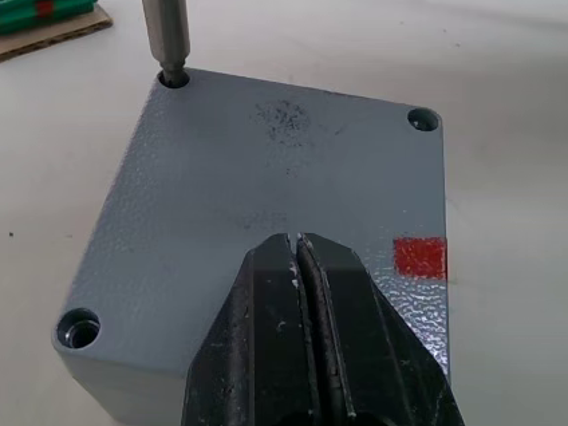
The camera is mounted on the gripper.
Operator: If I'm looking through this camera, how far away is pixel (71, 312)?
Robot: 9.5 centimetres
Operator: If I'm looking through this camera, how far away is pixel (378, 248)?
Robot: 10.7 centimetres
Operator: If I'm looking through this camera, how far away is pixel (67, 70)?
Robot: 20.3 centimetres
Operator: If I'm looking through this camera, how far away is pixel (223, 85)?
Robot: 13.0 centimetres
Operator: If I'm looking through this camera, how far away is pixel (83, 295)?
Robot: 9.7 centimetres
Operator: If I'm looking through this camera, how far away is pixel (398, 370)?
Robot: 6.4 centimetres
